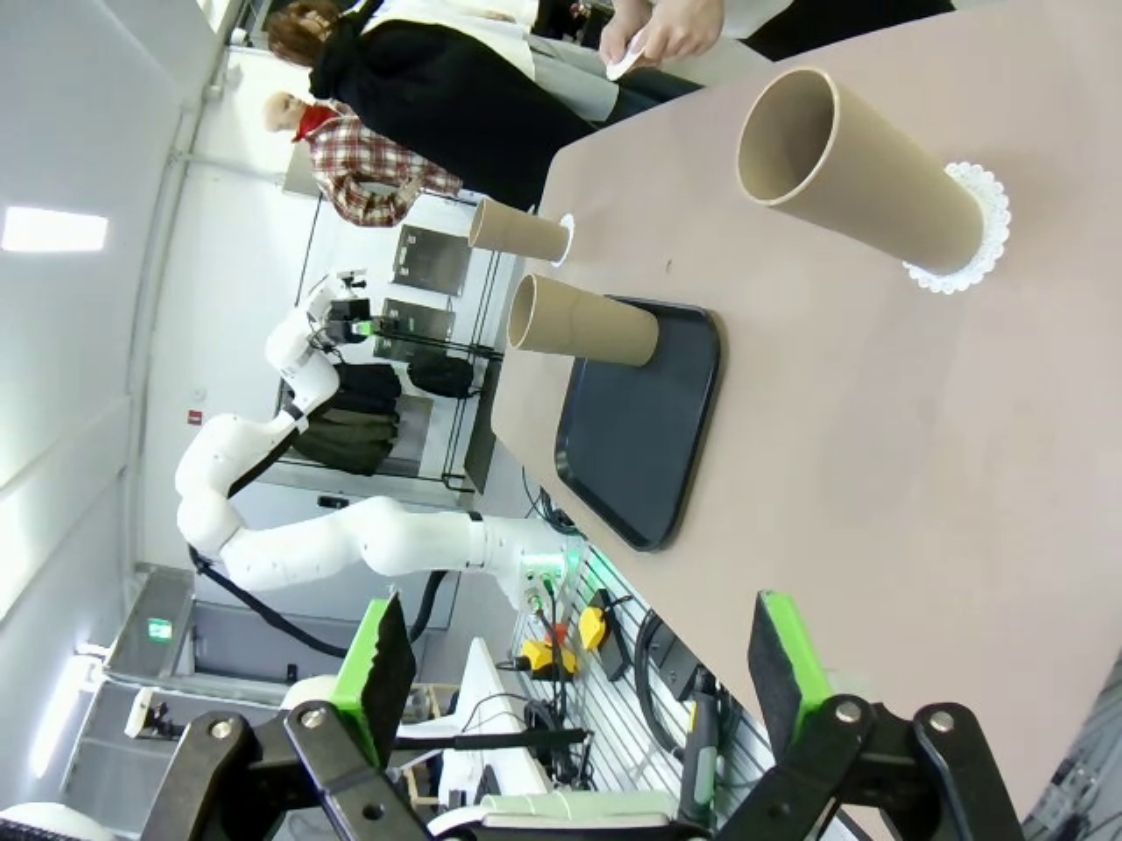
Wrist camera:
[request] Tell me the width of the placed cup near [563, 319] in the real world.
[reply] 0.069 m
